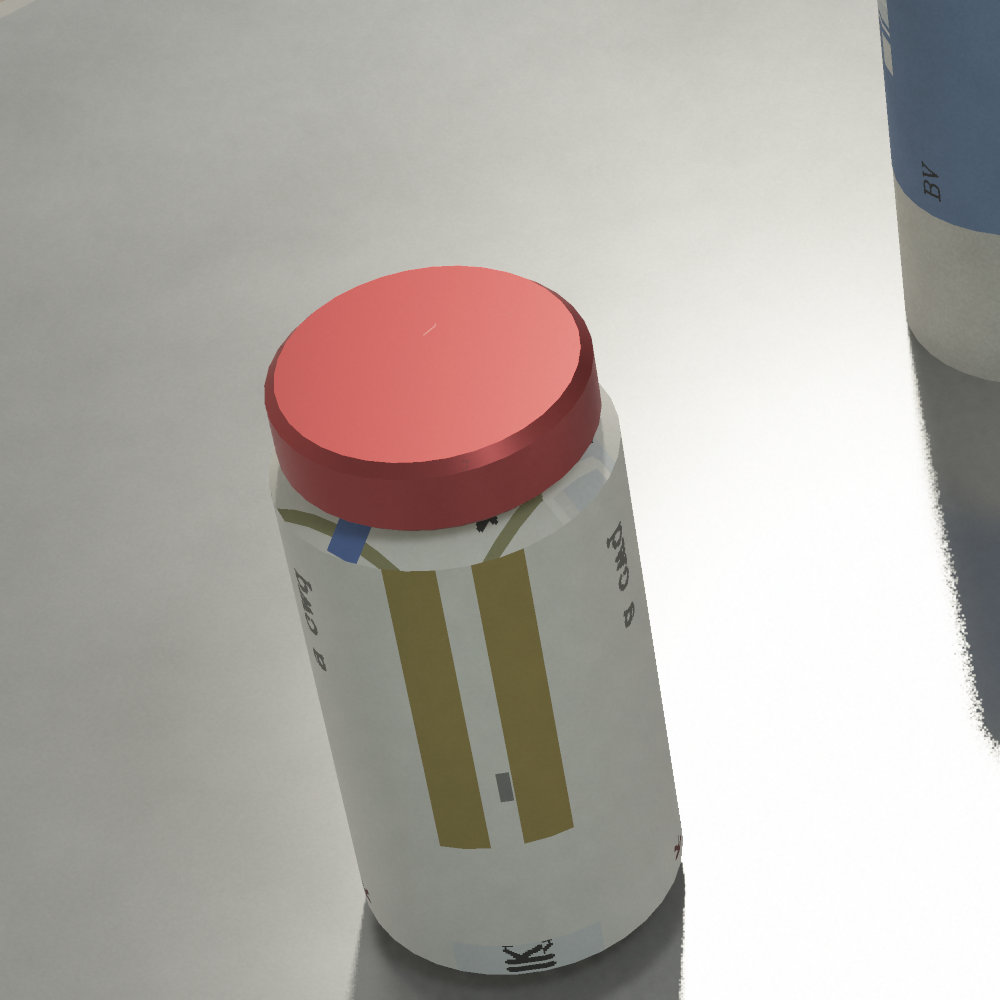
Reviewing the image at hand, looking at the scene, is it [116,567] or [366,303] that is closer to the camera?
[366,303]

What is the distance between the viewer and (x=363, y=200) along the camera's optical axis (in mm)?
904

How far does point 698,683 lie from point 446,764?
4.20 inches

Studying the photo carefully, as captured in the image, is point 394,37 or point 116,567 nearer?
point 116,567

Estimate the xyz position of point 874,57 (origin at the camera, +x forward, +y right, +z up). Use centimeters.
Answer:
(91.9, 8.9, 10.5)

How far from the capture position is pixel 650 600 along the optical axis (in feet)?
2.578

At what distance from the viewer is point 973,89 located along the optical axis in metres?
0.773

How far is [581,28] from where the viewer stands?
0.946 meters

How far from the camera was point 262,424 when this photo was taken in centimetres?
84.6

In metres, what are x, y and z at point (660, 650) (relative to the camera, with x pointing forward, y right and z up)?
(0.774, 0.032, -0.030)

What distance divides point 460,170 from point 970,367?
0.481 feet

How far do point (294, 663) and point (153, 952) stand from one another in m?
0.080

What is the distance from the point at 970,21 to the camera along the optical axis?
0.763 meters

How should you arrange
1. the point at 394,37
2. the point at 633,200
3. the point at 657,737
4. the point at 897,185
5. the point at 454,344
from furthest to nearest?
the point at 394,37 → the point at 633,200 → the point at 897,185 → the point at 657,737 → the point at 454,344

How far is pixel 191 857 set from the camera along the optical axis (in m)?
0.748

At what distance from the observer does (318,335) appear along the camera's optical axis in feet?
2.166

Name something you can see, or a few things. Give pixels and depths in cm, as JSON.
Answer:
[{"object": "jar", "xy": [475, 616], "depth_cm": 64.8}]

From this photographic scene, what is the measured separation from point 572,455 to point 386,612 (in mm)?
41
